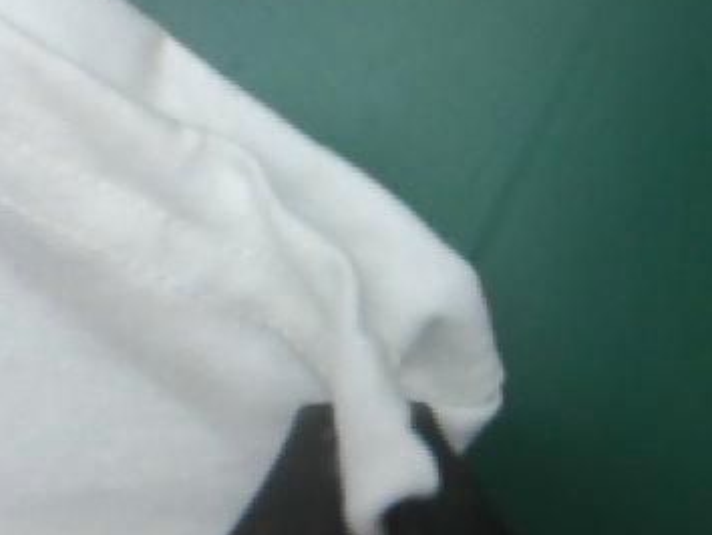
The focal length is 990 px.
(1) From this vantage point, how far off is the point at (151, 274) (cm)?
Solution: The depth is 14.4 cm.
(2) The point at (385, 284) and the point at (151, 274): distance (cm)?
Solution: Best guess: 3.4 cm.
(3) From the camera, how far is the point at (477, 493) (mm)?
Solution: 95 mm.
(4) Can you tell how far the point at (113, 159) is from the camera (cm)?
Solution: Roughly 14.3 cm.
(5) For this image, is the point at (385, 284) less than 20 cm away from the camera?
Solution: Yes.
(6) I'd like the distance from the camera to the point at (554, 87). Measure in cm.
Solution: 14.4 cm or so.
